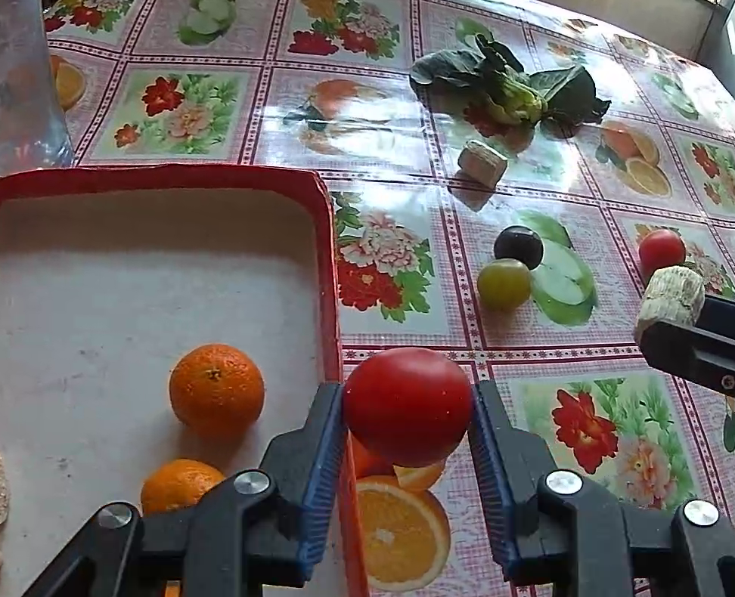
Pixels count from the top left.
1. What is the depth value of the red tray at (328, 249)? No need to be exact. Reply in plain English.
Approximately 8 inches.
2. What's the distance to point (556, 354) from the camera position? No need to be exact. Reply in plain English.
Approximately 9 inches.
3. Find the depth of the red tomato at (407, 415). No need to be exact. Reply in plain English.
About 4 inches.
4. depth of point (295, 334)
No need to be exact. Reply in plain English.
8 inches, roughly.
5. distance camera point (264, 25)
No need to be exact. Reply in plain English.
The depth is 13 inches.
